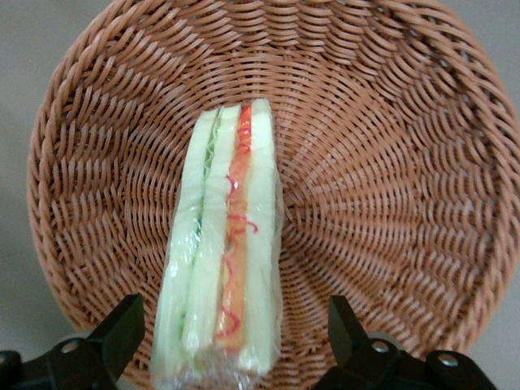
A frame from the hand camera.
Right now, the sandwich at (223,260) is 0.035 m from the gripper tips.
